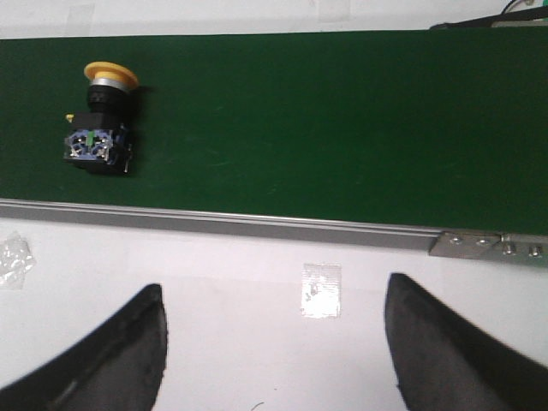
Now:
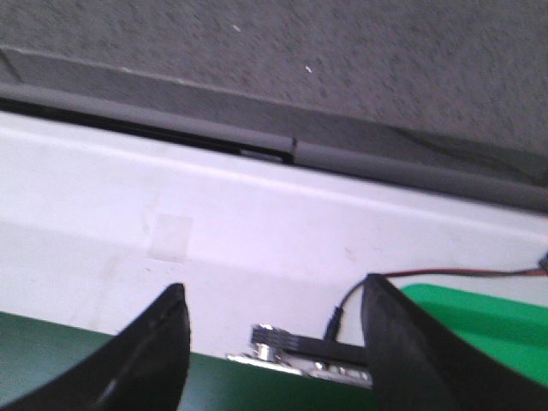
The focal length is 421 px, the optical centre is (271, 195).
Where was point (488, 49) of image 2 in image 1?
out of view
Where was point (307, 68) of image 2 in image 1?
out of view
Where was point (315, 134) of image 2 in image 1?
out of view
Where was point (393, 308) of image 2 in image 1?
on the gripper
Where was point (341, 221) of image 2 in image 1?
out of view
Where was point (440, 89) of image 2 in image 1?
out of view
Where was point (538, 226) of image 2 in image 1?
out of view
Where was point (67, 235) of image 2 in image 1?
[255, 21]
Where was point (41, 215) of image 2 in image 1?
[231, 13]
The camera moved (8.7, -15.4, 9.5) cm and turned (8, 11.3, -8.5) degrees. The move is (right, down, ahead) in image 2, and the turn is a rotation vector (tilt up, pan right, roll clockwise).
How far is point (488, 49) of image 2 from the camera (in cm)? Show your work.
Same point in image 1: out of view, so can't triangulate
Depth by eye ≈ 34.2 cm
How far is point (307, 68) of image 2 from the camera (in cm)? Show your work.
Same point in image 1: out of view, so can't triangulate
Depth by eye ≈ 32.2 cm
